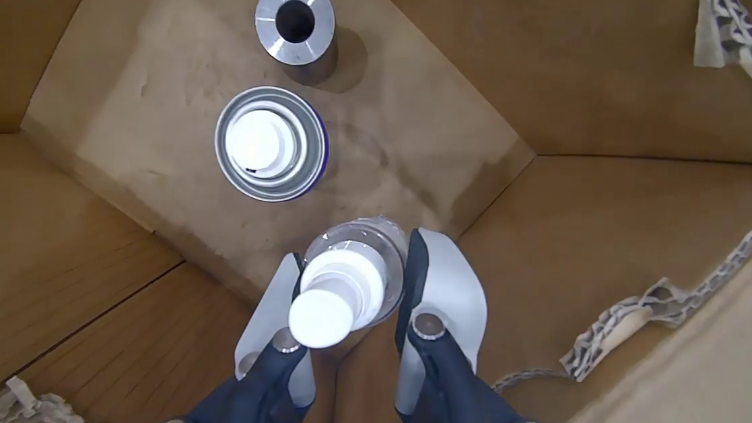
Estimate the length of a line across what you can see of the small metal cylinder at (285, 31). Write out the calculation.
Actual size ≈ 3.8 cm
Edge pixels: (257, 34), (335, 28)
Apparent size = √((335 − 257)² + (34 − 28)²) = 78 px
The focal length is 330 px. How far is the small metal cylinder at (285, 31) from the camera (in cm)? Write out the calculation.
Depth = focal length × actual size ÷ apparent size = 330 × 3.8 ÷ 78 = 16.1 cm
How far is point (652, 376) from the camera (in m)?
0.093
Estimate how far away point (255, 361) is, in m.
0.086
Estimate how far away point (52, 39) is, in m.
0.189
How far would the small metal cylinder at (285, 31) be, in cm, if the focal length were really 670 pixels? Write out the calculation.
Depth = focal length × actual size ÷ apparent size = 670 × 3.8 ÷ 78 = 32.6 cm
